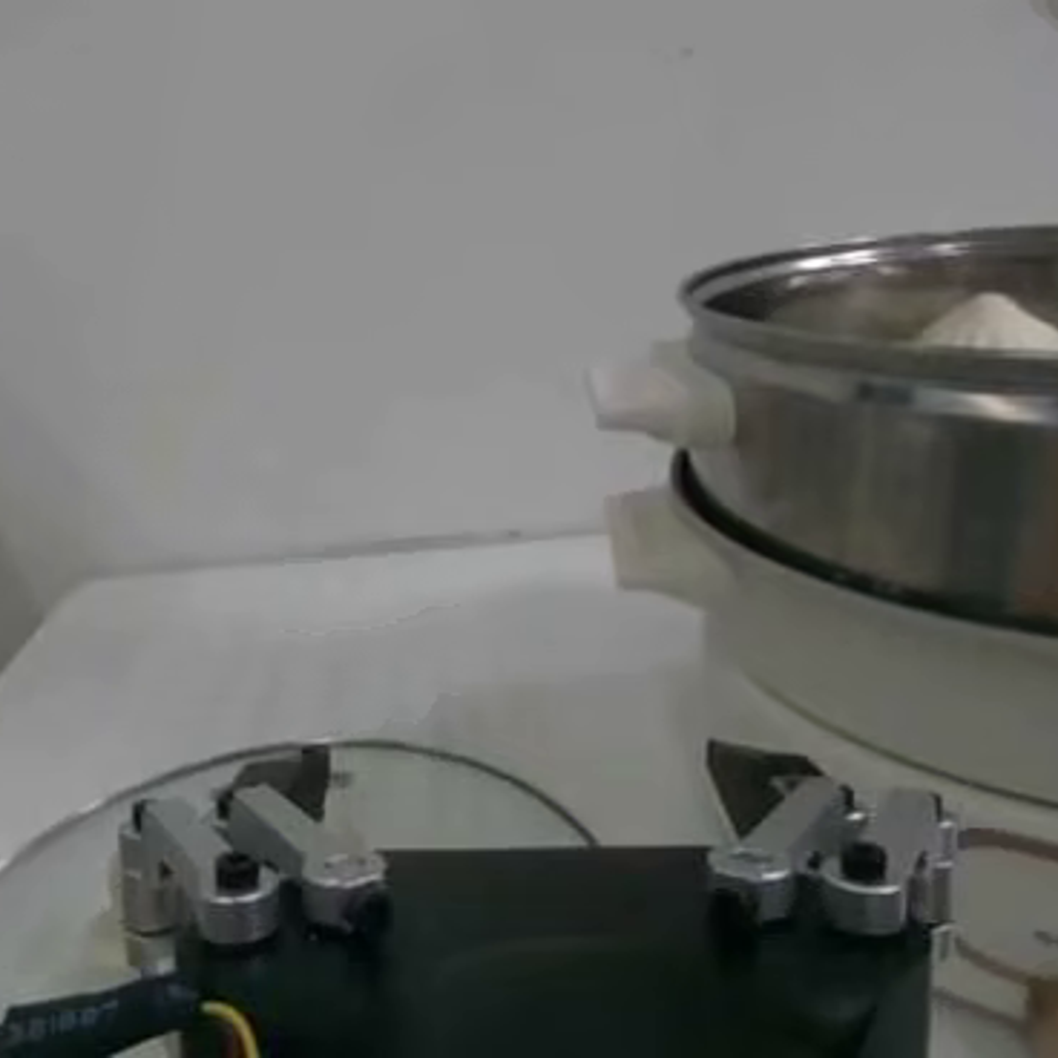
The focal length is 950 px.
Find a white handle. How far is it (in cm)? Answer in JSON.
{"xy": [665, 398], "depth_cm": 31.6}
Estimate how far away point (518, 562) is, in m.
0.677
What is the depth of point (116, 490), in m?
0.699
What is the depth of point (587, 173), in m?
0.624
